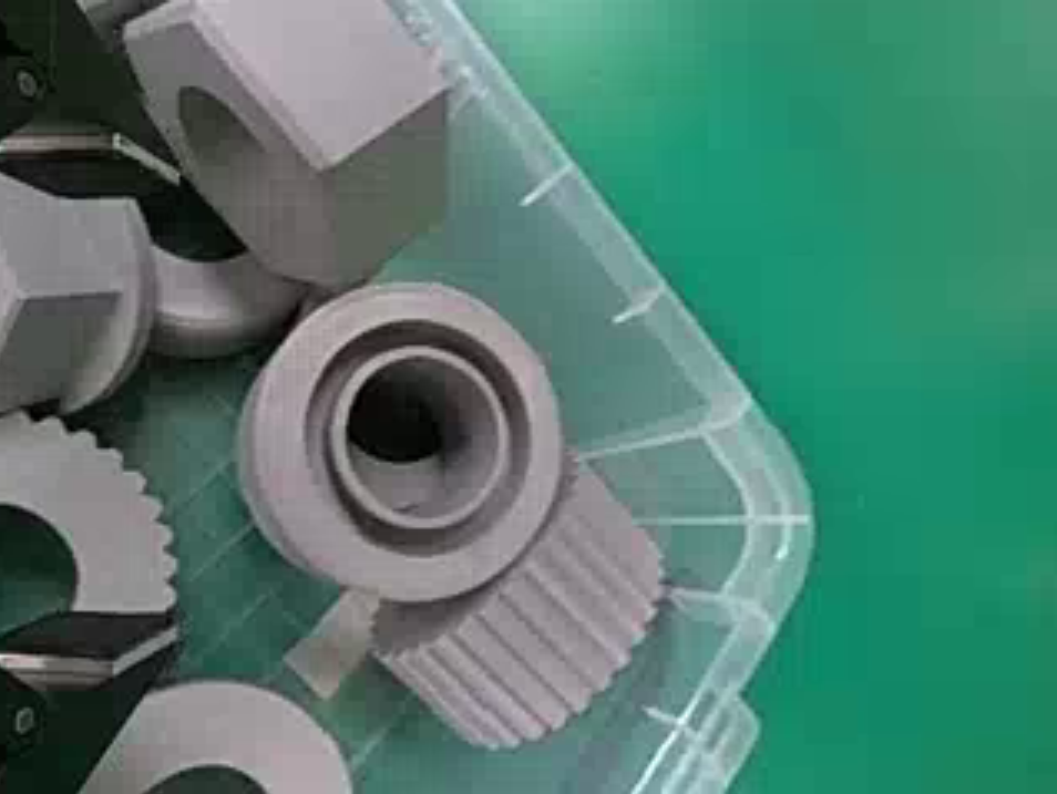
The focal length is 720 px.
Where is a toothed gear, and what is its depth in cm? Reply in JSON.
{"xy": [506, 656], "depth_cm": 22.7}
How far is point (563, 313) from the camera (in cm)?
25.2
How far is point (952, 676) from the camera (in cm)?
47.0
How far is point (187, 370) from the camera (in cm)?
28.8
